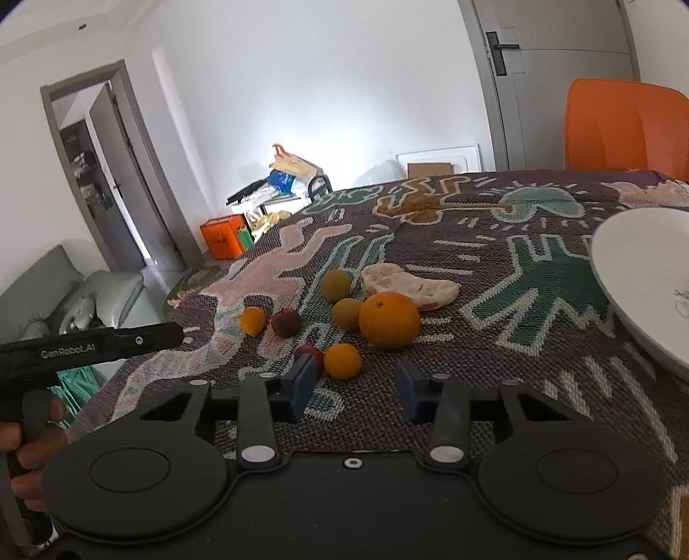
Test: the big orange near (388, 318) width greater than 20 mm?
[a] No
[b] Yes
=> b
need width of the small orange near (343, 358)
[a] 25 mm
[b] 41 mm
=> a
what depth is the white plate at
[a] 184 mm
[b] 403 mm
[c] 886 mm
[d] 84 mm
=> a
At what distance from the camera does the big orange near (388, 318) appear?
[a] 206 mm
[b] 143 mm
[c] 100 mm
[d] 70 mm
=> a
